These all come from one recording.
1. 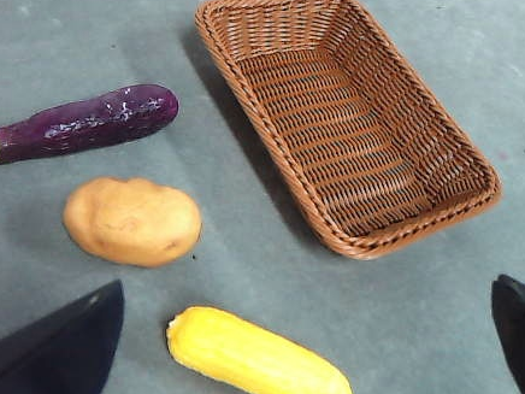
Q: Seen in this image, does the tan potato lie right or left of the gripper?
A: Left.
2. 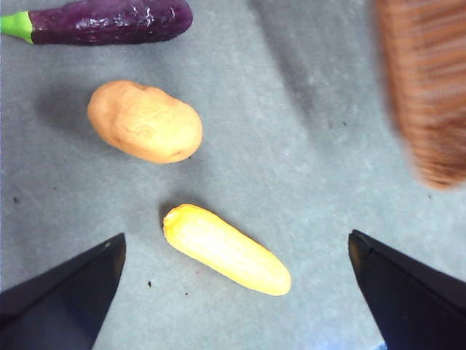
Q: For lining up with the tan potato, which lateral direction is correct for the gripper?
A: Left.
